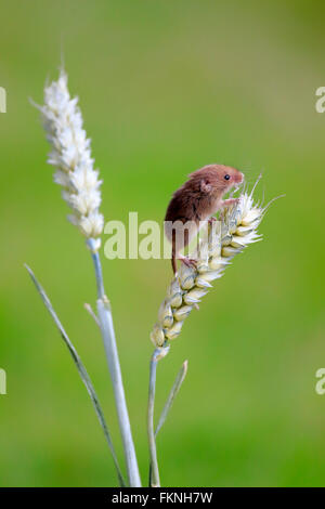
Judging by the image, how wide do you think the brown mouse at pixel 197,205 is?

About 2cm

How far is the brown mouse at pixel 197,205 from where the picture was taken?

About 39cm

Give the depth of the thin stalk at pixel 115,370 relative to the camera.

About 32cm

